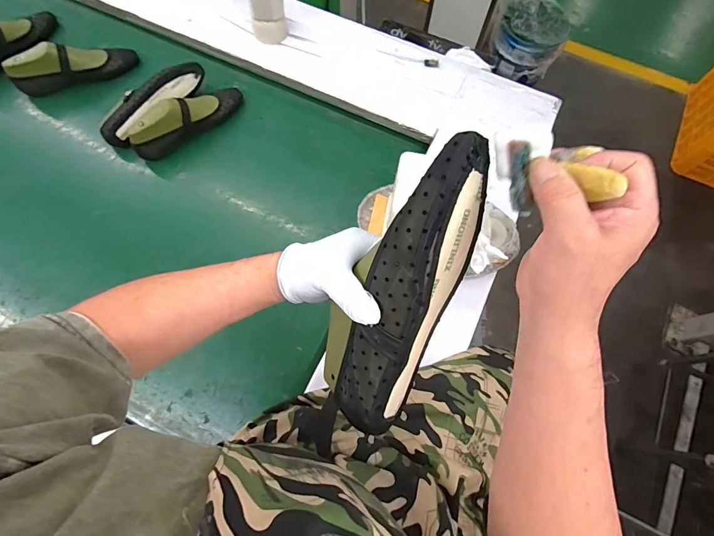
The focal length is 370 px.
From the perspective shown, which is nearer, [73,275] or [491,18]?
[73,275]

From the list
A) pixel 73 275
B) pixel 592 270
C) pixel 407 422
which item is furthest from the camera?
pixel 73 275

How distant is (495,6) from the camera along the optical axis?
5.367ft

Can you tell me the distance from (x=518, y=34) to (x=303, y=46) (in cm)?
109.0

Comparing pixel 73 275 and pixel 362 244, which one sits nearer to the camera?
pixel 362 244

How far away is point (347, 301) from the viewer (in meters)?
0.326

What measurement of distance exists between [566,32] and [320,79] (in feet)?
4.424

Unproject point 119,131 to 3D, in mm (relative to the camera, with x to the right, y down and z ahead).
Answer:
(-563, -323, 885)

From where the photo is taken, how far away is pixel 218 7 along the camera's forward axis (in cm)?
105.4

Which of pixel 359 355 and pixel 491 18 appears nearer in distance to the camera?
pixel 359 355

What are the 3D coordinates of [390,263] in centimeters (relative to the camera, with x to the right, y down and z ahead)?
(2.8, -0.3, 30.6)

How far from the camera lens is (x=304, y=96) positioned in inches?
40.87

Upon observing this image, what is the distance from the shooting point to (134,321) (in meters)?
0.345

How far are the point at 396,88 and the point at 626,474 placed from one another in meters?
1.641

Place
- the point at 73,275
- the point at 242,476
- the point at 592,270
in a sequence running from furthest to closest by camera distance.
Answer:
the point at 73,275 > the point at 242,476 > the point at 592,270

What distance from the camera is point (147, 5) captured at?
41.00 inches

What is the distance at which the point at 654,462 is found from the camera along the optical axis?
1.329 meters

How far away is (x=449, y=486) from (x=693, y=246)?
73.98 inches

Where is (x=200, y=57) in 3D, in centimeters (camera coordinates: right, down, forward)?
(-43.2, -58.1, 103.0)

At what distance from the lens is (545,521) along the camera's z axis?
0.870ft

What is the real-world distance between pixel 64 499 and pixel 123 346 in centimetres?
16.5

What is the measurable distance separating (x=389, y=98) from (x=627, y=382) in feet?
4.905

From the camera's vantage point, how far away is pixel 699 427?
1266 mm
